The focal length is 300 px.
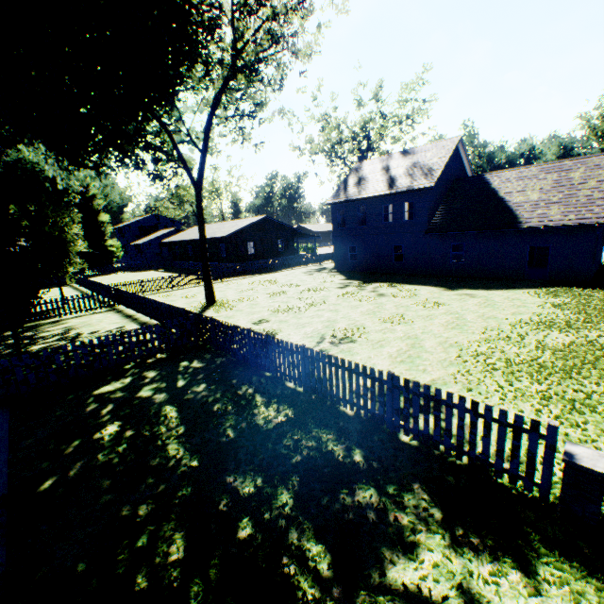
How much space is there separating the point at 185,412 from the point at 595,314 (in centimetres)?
1551

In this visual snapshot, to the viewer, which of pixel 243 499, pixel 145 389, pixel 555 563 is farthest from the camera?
pixel 145 389

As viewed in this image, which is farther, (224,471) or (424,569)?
(224,471)

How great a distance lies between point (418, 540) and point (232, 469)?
318 centimetres

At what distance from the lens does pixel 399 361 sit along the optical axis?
935cm

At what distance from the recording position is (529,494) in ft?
14.9

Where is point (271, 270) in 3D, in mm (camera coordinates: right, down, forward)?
(-3542, -3651, 34875)

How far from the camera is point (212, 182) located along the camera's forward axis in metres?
71.6

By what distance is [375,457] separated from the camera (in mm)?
5527

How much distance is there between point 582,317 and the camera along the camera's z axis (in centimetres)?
1209

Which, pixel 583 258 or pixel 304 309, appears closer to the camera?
pixel 304 309

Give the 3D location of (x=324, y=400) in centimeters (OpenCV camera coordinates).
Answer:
(54, 240, 736)

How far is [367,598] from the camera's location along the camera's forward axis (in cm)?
342

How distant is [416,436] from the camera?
18.8 ft

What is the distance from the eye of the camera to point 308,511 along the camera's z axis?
455 centimetres

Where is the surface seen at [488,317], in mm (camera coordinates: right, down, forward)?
(8014, 670, 12984)

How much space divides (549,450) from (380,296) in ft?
47.5

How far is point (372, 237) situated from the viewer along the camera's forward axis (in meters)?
28.5

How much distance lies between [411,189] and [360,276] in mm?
8166

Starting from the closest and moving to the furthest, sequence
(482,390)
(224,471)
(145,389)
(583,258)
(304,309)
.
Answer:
(224,471) < (482,390) < (145,389) < (304,309) < (583,258)

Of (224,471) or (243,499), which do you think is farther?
(224,471)

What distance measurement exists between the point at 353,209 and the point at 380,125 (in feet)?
56.0

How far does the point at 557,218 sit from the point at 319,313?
16458mm
